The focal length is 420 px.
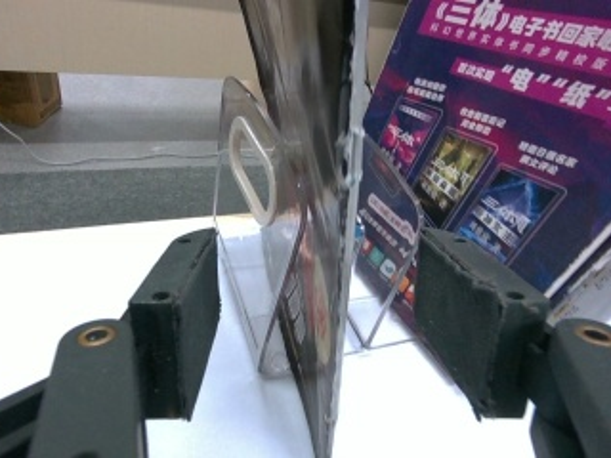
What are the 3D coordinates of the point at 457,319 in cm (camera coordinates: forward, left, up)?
(8.7, -3.1, -1.9)

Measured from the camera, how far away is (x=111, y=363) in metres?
0.059

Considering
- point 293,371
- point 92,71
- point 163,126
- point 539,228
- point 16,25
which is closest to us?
point 539,228

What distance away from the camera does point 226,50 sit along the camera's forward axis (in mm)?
1447

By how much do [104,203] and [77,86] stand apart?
0.960 metres

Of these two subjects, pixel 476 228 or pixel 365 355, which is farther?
pixel 365 355

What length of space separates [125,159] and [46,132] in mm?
350

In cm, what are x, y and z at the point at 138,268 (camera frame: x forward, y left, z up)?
(32.0, 13.2, -3.1)

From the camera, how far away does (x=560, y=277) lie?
0.230 metres

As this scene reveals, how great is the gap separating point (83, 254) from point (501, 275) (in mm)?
319

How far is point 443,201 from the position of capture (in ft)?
0.947

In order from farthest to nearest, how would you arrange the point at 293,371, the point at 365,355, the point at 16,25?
the point at 16,25 → the point at 365,355 → the point at 293,371

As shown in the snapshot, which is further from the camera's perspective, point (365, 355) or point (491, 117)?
point (365, 355)

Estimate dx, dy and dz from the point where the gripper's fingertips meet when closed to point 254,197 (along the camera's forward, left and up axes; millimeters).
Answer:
(134, 34, 27)

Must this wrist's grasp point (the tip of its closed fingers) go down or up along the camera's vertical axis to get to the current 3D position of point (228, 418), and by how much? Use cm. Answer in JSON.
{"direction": "down", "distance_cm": 10.6}

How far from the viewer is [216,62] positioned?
4.790 ft

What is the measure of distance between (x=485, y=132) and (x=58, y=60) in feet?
4.658

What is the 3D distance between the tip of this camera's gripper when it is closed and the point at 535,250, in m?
0.178

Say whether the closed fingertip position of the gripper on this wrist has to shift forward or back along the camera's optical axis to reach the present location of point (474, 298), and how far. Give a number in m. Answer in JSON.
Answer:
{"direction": "back", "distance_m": 0.033}

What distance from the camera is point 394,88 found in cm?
31.4

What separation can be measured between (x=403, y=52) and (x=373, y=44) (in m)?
1.428

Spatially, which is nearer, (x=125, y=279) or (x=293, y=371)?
(x=293, y=371)

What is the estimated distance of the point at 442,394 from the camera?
28.9cm

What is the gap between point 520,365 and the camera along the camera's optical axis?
0.075 m

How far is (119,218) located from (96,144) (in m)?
0.498

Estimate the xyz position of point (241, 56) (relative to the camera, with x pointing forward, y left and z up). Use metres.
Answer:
(1.482, 0.232, 0.624)

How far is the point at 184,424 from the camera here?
0.237 m
